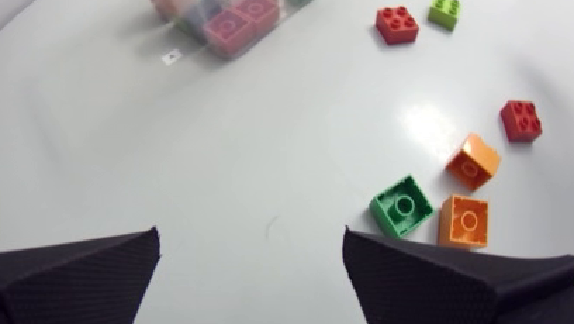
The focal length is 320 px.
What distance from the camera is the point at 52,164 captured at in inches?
9.56

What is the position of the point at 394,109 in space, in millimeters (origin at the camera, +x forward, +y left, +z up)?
(249, -89, 42)

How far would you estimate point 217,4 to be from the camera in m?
0.216

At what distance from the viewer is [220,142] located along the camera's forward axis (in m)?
0.243

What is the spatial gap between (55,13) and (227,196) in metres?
0.411

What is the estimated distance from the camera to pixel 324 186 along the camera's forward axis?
0.226 m

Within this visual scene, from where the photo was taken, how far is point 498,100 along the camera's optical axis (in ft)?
0.822

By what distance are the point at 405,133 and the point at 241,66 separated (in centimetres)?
15.2

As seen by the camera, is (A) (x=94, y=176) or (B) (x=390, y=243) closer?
(B) (x=390, y=243)

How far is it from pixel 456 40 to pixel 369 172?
0.184m

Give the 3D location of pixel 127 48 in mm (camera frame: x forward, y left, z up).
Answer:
(296, 169, 122)

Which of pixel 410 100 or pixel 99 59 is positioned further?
pixel 99 59

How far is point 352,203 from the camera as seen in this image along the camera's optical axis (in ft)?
0.721

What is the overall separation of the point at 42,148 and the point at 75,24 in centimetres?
19.3

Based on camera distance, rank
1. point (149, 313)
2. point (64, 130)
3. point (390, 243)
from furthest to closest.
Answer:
point (64, 130)
point (149, 313)
point (390, 243)

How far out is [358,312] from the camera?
19.0 cm

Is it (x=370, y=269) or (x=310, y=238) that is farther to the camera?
(x=310, y=238)

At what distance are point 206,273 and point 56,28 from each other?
1.288 feet

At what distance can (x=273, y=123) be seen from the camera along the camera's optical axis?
0.248m

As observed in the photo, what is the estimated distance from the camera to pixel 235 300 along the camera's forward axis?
0.642 ft

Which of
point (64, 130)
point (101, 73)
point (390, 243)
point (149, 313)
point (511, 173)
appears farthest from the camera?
point (101, 73)

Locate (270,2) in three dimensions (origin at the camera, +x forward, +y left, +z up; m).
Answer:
(0.254, 0.011, 0.139)

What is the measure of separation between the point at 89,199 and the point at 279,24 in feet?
0.780
